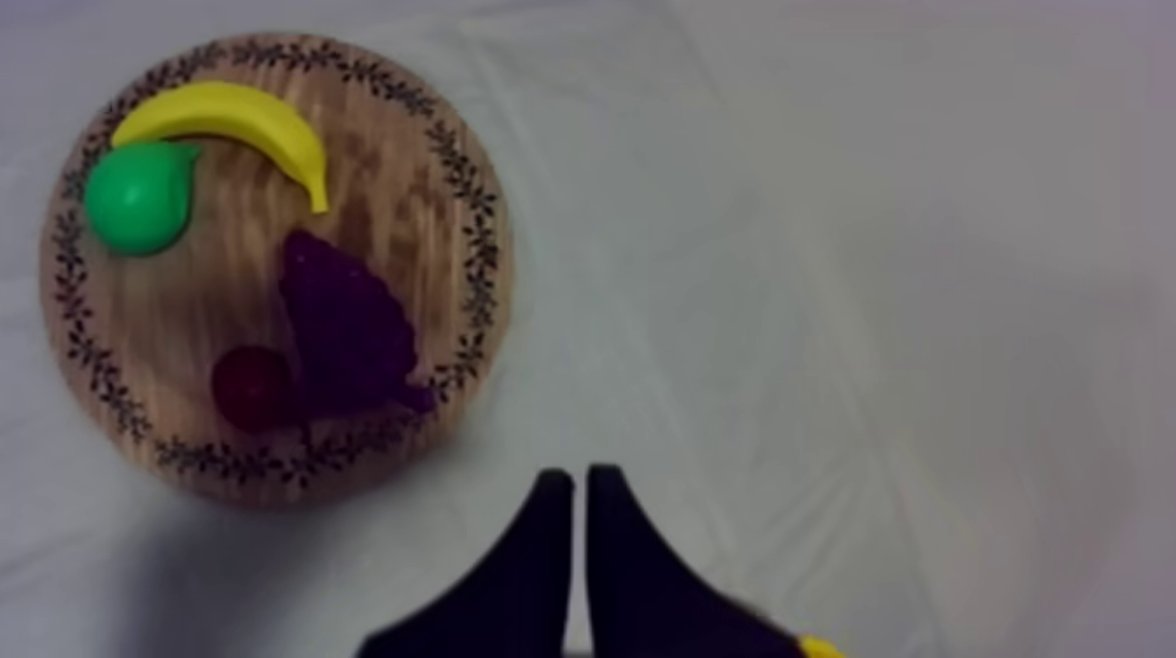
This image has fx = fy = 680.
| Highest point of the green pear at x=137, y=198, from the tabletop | 2 in. |
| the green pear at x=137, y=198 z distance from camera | 11 in. |
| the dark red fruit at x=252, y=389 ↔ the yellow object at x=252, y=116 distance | 6 in. |
